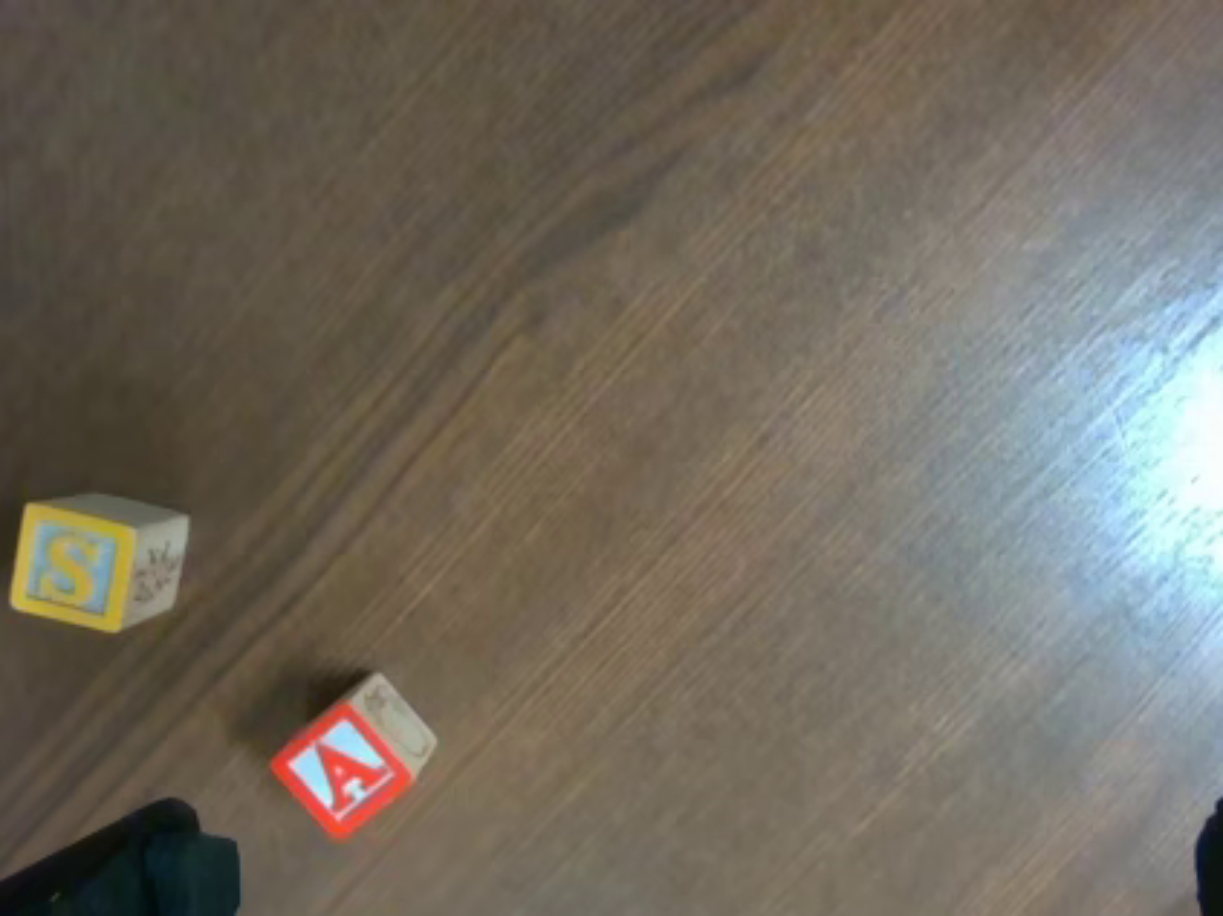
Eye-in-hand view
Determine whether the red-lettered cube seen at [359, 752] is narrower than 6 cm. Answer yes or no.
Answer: yes
